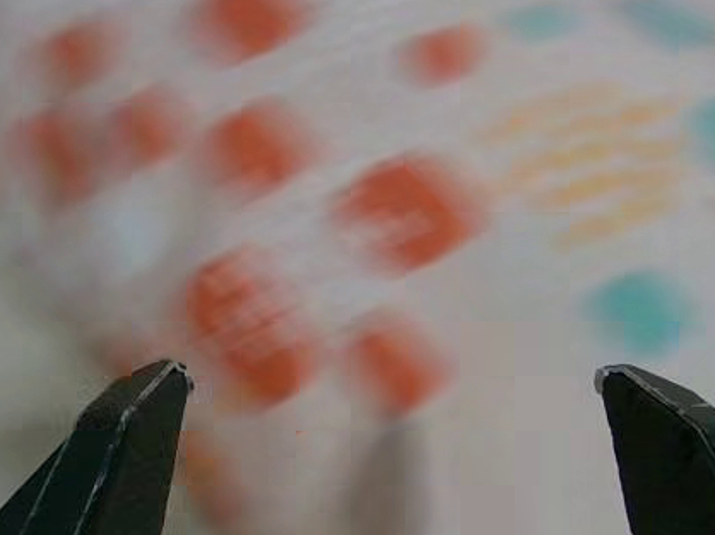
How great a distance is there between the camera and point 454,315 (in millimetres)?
189

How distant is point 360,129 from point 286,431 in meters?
0.090

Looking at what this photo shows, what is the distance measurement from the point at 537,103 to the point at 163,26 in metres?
0.121

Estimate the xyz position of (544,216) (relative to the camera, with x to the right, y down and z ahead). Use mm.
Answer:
(53, -14, 198)

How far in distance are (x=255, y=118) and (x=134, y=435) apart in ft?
0.466

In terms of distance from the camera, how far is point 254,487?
0.642 feet

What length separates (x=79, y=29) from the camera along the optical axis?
230 mm

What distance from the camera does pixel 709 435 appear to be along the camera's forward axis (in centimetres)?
8.3

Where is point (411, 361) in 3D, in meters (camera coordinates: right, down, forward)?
(0.014, 0.025, 0.187)

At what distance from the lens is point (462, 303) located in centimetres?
19.0

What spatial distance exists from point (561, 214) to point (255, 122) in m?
0.094

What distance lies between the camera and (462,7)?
8.90 inches

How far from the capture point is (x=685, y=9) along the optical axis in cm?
24.2

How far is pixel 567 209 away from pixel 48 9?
0.181 m

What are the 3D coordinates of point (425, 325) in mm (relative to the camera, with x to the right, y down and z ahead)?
(18, 16, 189)

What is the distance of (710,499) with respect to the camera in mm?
78

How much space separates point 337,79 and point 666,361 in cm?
12.5

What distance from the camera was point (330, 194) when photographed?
0.662ft
